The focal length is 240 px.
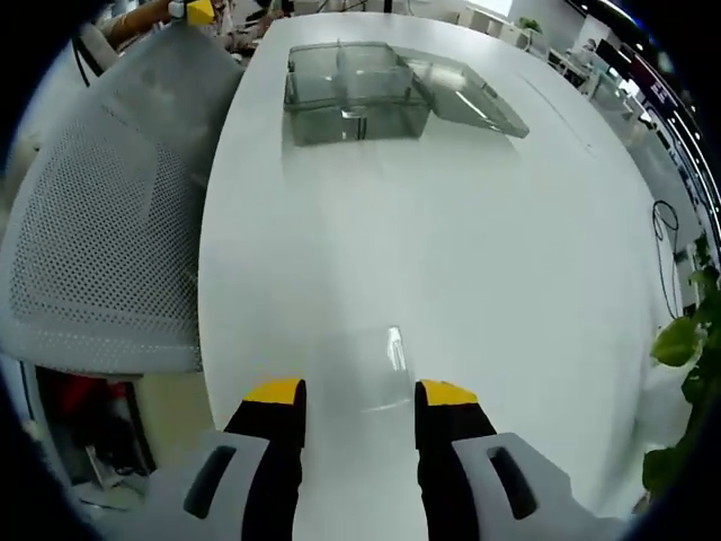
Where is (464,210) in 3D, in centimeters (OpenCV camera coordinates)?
(7.9, -5.0, 16.4)

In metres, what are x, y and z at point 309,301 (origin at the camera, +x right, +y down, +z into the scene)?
(-0.031, 0.015, 0.139)

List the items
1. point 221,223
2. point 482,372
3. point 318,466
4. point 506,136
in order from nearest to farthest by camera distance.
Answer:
1. point 318,466
2. point 482,372
3. point 221,223
4. point 506,136

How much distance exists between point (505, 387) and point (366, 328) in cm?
10.5

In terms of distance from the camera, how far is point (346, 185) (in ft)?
0.54

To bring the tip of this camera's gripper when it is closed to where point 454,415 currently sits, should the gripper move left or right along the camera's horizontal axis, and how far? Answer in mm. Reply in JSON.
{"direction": "right", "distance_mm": 30}

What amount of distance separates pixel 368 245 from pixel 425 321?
59 millimetres

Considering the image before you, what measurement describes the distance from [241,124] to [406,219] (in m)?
0.20

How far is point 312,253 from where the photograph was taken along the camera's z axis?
14.8 centimetres

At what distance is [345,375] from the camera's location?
0.417 feet

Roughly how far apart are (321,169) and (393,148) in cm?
6.4

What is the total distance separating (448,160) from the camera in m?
0.18

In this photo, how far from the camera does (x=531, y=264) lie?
0.15m

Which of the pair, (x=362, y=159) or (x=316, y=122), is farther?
(x=362, y=159)

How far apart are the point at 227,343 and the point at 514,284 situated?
0.657 feet

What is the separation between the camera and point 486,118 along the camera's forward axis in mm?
163

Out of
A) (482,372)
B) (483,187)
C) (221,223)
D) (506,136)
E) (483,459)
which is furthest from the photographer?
(506,136)

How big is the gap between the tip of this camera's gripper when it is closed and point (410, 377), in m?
0.03

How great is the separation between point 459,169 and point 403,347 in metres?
0.15

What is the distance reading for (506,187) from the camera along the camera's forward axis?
0.18 metres

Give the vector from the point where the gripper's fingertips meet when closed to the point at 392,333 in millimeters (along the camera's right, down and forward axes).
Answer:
(14, -28, 10)

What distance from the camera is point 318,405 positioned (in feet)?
0.40

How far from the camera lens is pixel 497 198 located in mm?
171

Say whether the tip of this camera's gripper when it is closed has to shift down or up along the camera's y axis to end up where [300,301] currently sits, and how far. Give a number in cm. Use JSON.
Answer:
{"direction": "up", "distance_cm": 4.6}

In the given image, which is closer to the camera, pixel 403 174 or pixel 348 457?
pixel 348 457

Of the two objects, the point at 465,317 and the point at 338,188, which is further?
the point at 338,188

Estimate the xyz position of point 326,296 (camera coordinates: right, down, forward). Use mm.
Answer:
(-21, 13, 140)
